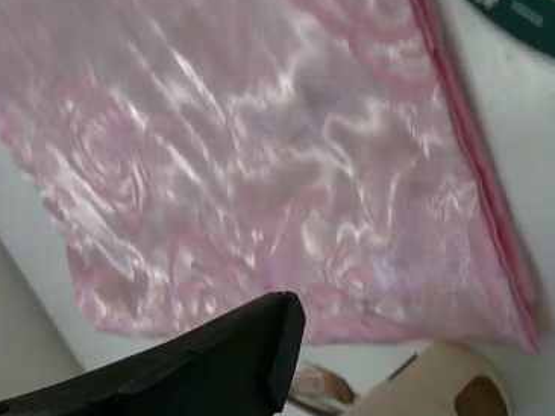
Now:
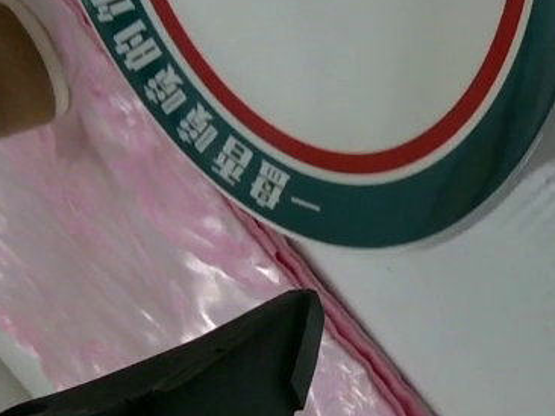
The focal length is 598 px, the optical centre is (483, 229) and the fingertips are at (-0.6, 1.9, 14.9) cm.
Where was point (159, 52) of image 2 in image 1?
out of view
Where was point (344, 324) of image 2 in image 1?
[472, 133]
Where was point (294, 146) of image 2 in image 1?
out of view
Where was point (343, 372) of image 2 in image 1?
[445, 180]
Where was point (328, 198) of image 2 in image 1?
out of view
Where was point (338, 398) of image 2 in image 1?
[426, 201]
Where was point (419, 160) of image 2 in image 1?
out of view
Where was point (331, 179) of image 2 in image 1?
out of view
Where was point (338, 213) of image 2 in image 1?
out of view
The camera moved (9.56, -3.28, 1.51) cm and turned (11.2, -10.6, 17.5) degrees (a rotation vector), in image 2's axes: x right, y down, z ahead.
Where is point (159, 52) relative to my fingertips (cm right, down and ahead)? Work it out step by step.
Match in image 1: out of view, so can't triangulate
Depth by eye ≈ 21.0 cm
Right of the camera = (x - centre x) × depth / focal length = (159 - 483) × 21.0 / 598 = -11.4 cm
Down from the camera = (y - centre y) × depth / focal length = (52 - 229) × 21.0 / 598 = -6.2 cm
From the fingertips = (right, down, depth) - fingertips = (-11.4, -6.2, 21.0) - (-0.6, 1.9, 14.9) = (-10.8, -8.1, 6.1) cm
Between the fingers? no
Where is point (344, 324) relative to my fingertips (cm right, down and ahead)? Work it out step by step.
Match in image 1: (472, 133)
Lens distortion: small
Corrected for the turn = (472, 133) rotated by (-11.2, 10.6, -17.5) degrees = (571, 240)
Parallax in x = 571 - 344 = 227 px
Pixels from centre = 571 - 483 = 88 px
Depth = (focal length × move right - pixels from centre × move ahead) / parallax = (598 × 9.56 - 88 × 1.51) / 227 = (5716.88 - 132.88) / 227 = 5584 / 227 = 24.6 cm
Right of the camera = (x - centre x) × depth / focal length = (344 - 483) × 24.6 / 598 = -5.7 cm
Down from the camera = (y - centre y) × depth / focal length = (324 - 229) × 24.6 / 598 = 3.9 cm
From the fingertips = (right, down, depth) - fingertips = (-5.7, 3.9, 24.6) - (-0.6, 1.9, 14.9) = (-5.1, 2.0, 9.7) cm
Between the fingers? no
